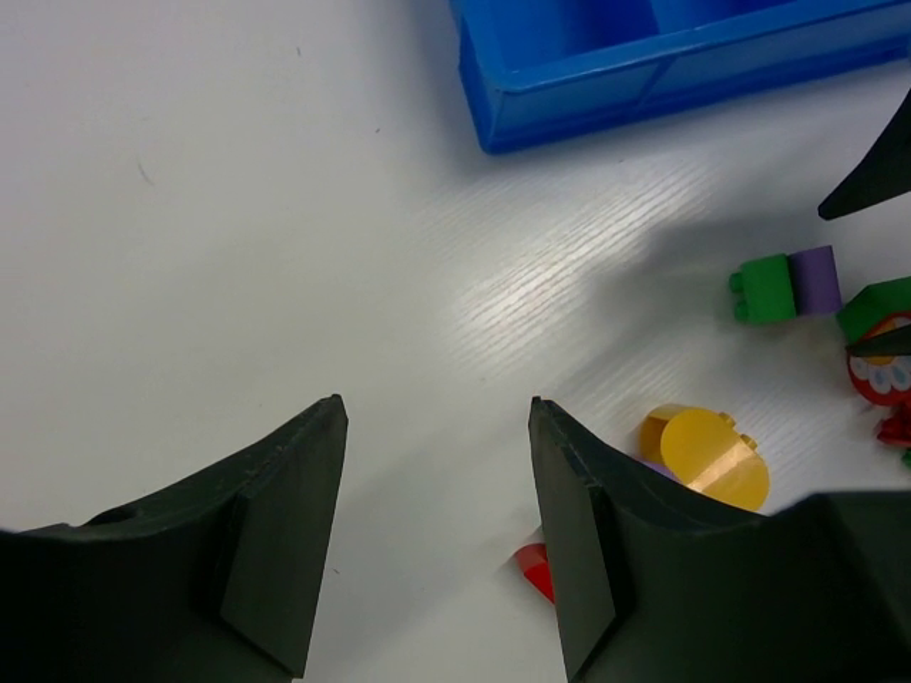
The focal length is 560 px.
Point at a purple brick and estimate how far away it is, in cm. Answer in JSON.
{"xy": [814, 276], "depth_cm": 26.4}
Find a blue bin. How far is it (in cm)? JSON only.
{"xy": [555, 70], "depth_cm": 23.3}
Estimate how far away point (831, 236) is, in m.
0.32
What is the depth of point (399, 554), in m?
0.30
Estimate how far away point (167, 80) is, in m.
0.31
